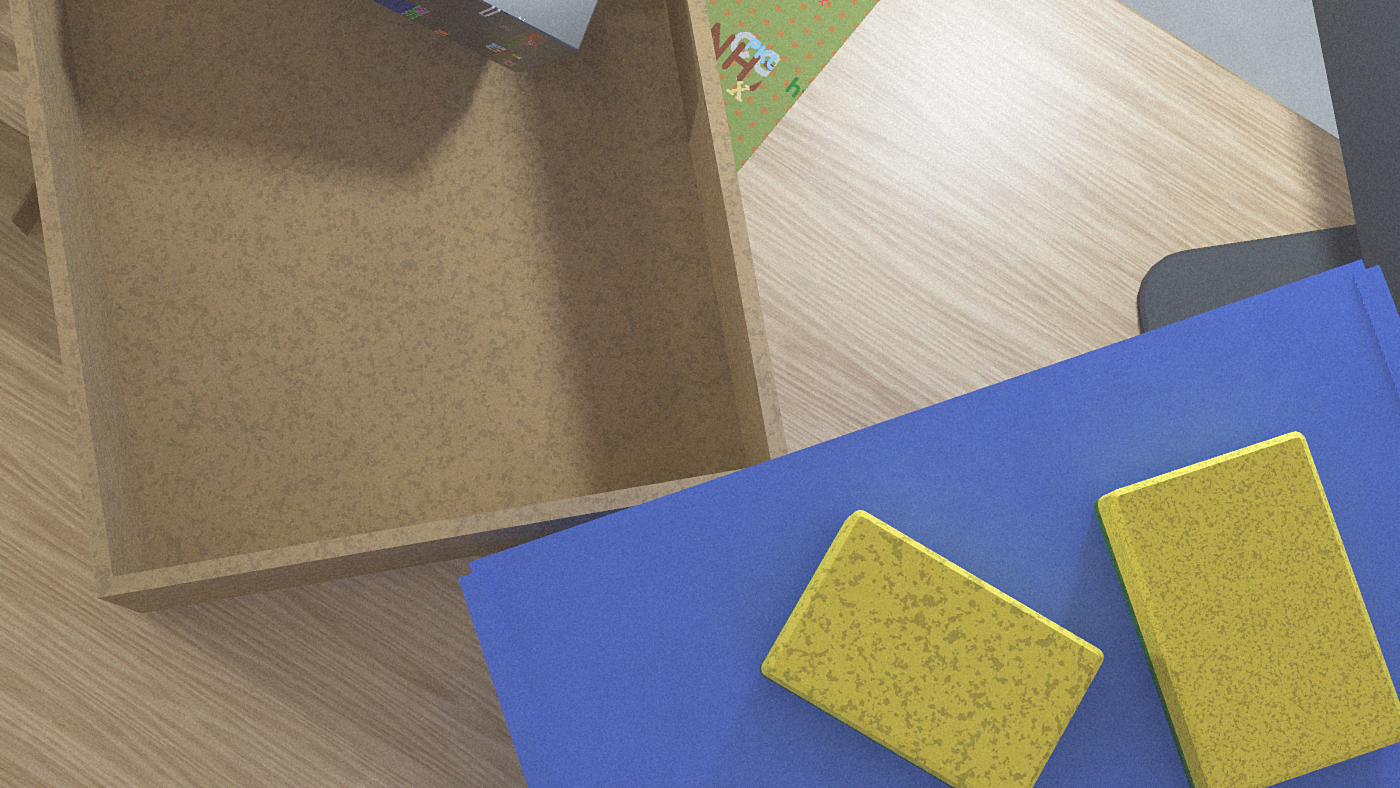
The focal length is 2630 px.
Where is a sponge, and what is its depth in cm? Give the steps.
Location: (930, 660)
Opposite edges: (805, 588), (1059, 738)
Span in the image = √((1059 - 805)² + (738 - 588)²) = 295 px
True span ≈ 8.7 cm
Distance from the camera = focal length × true span / span in the image = 2630 × 8.7 / 295 = 77.6 cm
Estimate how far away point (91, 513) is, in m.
1.116
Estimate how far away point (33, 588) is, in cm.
123.1
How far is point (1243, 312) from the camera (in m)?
0.831
